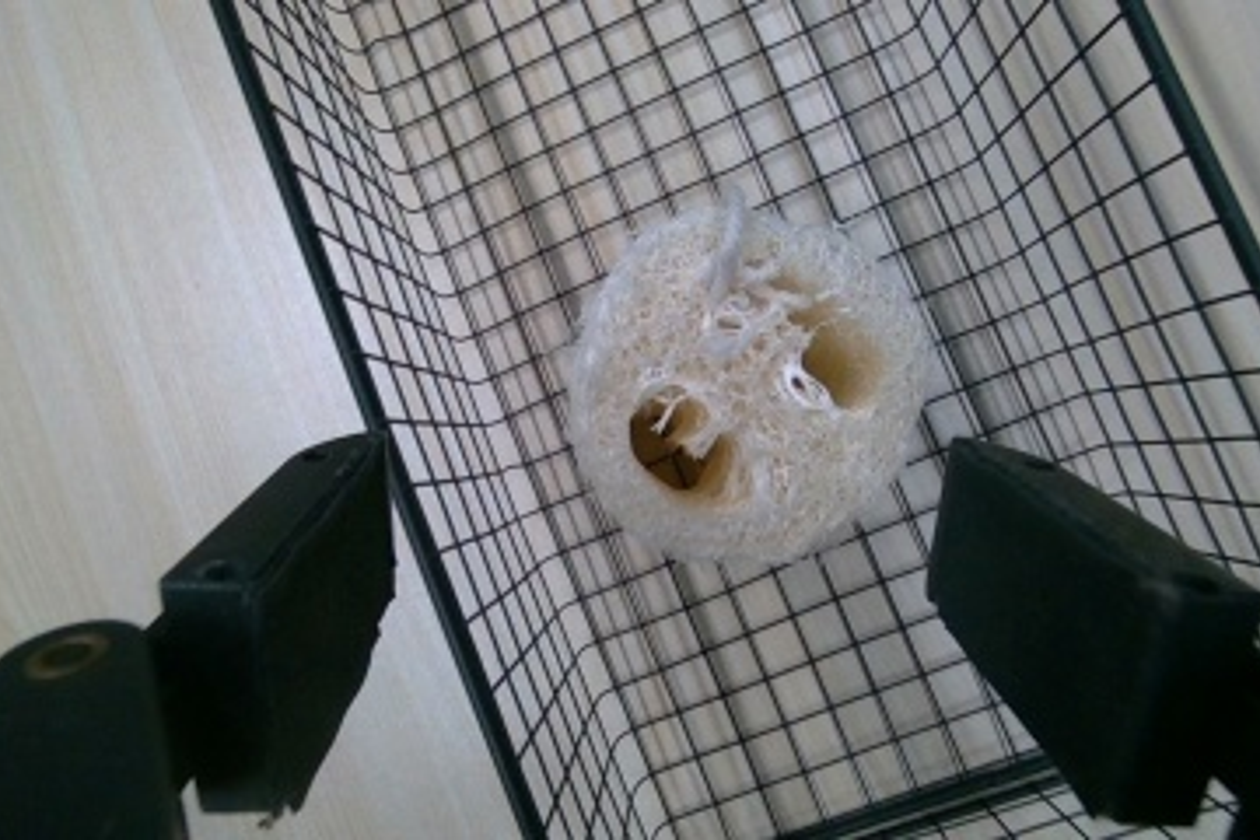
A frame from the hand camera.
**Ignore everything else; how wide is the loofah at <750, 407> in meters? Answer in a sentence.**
Side to side, the width of the loofah at <750, 407> is about 0.060 m.

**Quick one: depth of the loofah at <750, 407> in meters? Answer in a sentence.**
The depth of the loofah at <750, 407> is 0.130 m.

